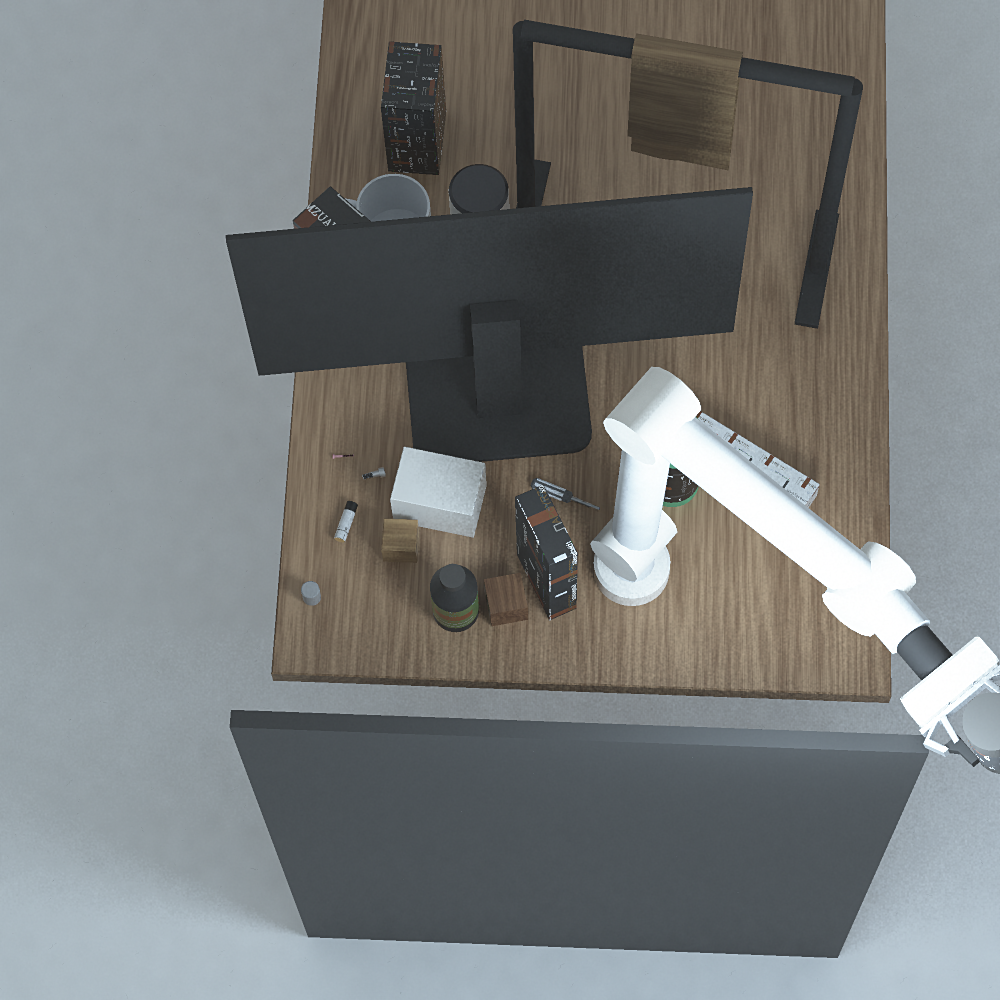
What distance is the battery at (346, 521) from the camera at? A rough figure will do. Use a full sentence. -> The distance from the camera to the battery at (346, 521) is 3.3m.
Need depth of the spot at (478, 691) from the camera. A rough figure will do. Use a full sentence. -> In camera coordinates, the spot at (478, 691) has a depth of 4.1m.
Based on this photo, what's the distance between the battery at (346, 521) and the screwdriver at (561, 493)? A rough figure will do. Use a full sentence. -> The Euclidean distance from the battery at (346, 521) to the screwdriver at (561, 493) measures 0.3m.
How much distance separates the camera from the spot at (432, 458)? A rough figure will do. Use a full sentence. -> The spot at (432, 458) has a depth from the camera of 3.3m.
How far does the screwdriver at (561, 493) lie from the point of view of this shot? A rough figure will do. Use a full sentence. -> The camera sees the screwdriver at (561, 493) at a depth of 3.3m.
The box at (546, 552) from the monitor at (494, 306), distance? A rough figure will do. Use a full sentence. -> The real-world distance between the box at (546, 552) and the monitor at (494, 306) is approximately 0.3m.
